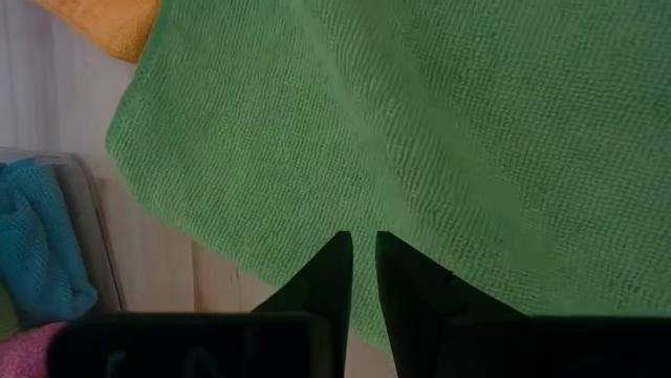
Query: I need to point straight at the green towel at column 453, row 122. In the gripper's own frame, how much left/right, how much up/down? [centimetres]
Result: right 3.4 cm; up 3.6 cm
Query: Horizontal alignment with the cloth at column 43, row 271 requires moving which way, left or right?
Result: left
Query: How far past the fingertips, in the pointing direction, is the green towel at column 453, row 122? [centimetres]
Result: 3.6 cm
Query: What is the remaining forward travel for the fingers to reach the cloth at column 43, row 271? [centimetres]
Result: 7.2 cm
